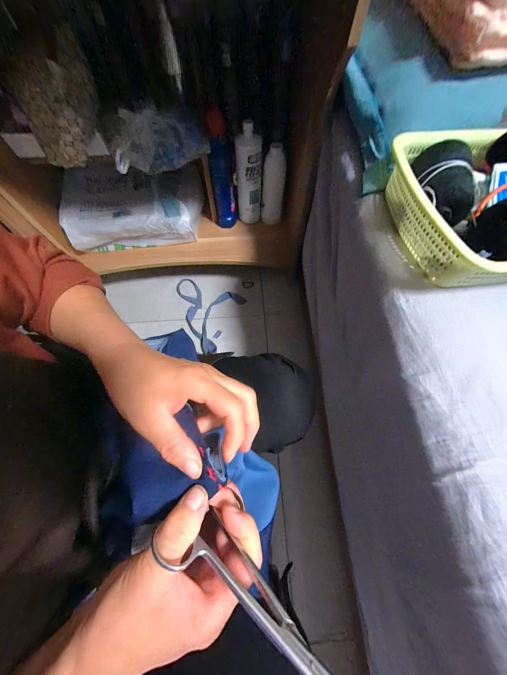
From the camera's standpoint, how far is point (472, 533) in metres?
0.19

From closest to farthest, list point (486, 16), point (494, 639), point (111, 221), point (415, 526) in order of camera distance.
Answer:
point (494, 639) < point (486, 16) < point (415, 526) < point (111, 221)

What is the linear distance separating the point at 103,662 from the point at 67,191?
0.97 m

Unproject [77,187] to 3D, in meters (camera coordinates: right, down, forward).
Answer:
(-0.543, -0.464, 0.697)

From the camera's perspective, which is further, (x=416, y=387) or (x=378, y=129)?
(x=378, y=129)

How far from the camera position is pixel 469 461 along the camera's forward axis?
20.0cm

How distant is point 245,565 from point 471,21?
0.59 m

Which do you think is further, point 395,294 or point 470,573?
point 395,294

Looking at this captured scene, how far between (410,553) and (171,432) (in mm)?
427

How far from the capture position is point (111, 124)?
0.50m

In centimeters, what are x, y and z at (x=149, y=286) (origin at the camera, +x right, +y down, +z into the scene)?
(-39.1, -19.2, 84.6)

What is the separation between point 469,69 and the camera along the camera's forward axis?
28.9 centimetres

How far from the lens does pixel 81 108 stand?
465 mm

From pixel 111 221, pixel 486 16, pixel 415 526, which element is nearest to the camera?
pixel 486 16

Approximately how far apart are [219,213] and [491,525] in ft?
2.88

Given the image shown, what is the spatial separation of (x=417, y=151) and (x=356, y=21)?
19.6 cm

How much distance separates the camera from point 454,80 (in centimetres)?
29.6

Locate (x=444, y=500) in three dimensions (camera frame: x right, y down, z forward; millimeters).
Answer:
(171, 146, 203)

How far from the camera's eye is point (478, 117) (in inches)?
12.06

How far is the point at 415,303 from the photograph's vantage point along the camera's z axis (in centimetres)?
26.3

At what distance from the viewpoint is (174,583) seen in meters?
0.13

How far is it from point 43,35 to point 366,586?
3.265 feet
